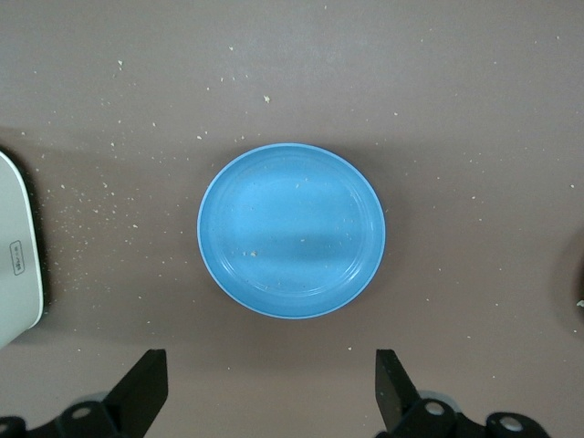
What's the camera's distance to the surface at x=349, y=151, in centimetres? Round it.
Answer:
37 centimetres.
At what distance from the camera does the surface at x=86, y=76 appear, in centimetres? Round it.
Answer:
35 centimetres.
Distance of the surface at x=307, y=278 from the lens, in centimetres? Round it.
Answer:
41 centimetres.
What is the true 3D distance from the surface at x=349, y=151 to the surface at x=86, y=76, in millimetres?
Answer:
277 millimetres.
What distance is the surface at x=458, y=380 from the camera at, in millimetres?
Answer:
460 millimetres.
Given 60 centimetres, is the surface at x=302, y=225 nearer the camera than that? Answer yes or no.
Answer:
Yes.
